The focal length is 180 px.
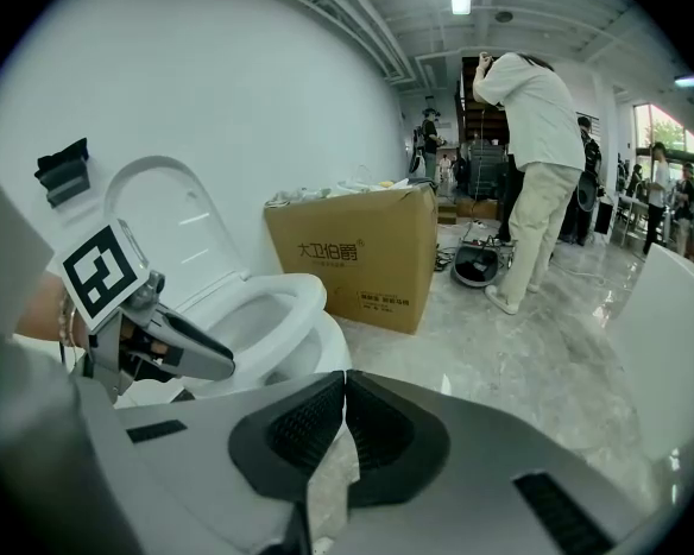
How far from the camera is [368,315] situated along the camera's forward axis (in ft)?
2.948

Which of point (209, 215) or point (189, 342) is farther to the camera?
point (209, 215)

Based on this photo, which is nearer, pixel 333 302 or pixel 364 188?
pixel 364 188

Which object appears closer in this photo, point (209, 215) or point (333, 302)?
point (209, 215)

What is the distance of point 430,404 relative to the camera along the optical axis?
0.067 metres

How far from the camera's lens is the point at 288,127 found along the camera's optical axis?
94.1 cm

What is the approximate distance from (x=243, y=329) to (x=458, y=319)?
0.983 meters

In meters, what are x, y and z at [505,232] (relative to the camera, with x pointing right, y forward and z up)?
(1.527, 1.376, 0.443)

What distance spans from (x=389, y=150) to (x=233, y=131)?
2537mm

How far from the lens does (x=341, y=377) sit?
0.101 meters

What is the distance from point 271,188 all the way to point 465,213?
2.836m

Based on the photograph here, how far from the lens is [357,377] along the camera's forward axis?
0.324ft

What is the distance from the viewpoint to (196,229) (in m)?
0.494

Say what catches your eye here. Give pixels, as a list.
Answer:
- person [531,151]
- upright lid [169,229]
- seat [292,295]

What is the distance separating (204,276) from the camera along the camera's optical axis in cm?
52.1

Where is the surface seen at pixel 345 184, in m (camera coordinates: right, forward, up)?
(-0.008, 0.771, 0.424)

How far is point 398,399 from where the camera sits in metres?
0.074

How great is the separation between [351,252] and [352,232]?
0.090 metres
